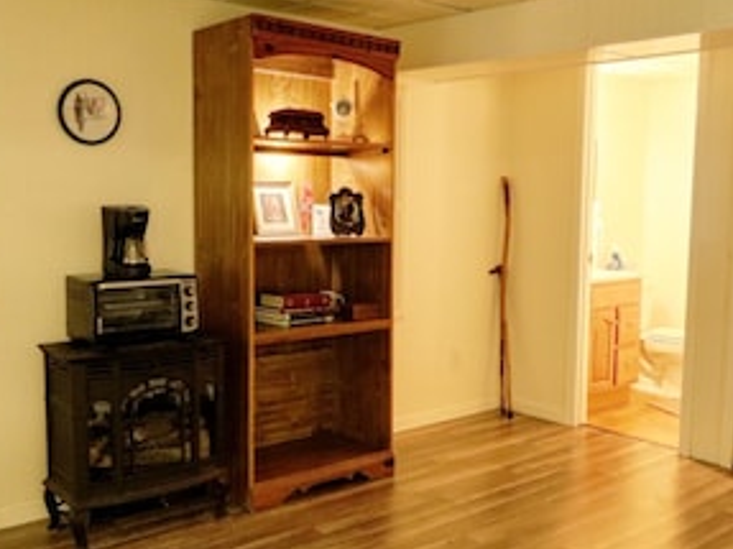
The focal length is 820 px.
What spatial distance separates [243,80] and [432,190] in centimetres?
194

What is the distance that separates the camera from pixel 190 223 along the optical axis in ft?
12.9

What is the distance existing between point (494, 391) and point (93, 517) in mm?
3089

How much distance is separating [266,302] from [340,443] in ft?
3.21

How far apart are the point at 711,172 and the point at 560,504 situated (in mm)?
1971

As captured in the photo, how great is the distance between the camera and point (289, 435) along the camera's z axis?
4492 mm

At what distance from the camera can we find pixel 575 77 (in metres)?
5.34

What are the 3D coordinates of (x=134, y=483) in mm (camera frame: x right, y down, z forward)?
(-978, 885, 3317)

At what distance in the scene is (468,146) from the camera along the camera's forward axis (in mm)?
5445

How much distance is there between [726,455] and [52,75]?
3.95m

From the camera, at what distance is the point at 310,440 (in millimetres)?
4493

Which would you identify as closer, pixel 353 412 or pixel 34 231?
pixel 34 231

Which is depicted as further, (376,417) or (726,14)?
(376,417)

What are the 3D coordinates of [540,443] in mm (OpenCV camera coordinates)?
(983, 994, 5079)

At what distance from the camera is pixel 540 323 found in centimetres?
561

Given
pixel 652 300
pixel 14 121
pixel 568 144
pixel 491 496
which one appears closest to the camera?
pixel 14 121

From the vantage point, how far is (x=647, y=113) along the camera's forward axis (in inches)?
267

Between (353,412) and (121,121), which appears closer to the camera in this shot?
(121,121)

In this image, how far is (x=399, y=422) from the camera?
17.0 ft

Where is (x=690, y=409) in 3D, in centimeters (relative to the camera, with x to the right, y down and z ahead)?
(172, 75, 489)

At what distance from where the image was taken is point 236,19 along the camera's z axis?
12.0 feet

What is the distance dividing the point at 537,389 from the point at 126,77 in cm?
340

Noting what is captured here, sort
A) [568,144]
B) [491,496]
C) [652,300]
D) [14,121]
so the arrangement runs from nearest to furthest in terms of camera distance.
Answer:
[14,121]
[491,496]
[568,144]
[652,300]
